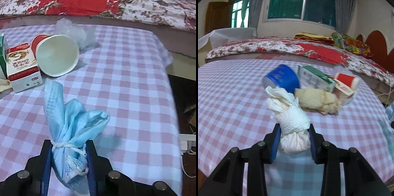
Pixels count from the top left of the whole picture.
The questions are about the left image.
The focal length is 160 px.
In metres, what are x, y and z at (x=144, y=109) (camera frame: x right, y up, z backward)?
(0.064, -0.015, -0.203)

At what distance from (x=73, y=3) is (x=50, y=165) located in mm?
488

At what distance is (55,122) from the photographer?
0.336ft

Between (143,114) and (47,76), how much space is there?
0.159 meters

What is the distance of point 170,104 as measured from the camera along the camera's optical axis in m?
0.211

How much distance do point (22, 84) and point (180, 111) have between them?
0.789m

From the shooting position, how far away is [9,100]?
21.3cm

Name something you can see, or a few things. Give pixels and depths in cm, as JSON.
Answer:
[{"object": "blue mask", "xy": [73, 132], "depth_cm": 10.6}]

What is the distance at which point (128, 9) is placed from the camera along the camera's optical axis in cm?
40.9

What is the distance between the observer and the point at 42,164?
8.0 cm

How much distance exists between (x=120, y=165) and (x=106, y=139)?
0.112 ft

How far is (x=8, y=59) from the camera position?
234 millimetres

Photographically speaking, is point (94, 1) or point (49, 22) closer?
point (94, 1)

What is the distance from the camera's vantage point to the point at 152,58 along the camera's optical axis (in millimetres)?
294

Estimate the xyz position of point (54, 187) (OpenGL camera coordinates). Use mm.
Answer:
(-39, -88, -130)

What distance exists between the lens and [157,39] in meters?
0.424

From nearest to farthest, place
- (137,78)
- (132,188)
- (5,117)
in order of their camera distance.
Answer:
(132,188) → (5,117) → (137,78)

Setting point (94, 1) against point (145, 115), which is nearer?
point (145, 115)
